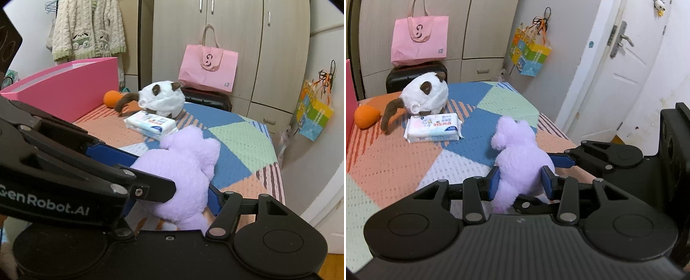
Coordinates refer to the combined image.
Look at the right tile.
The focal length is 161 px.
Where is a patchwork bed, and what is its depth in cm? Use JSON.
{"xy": [399, 155], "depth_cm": 17.5}
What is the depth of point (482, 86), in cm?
38.4
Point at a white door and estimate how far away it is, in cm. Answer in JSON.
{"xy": [623, 71], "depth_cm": 80.8}
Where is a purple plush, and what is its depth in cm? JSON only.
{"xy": [520, 159], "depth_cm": 15.5}
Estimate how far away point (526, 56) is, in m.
0.78
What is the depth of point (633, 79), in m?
0.94
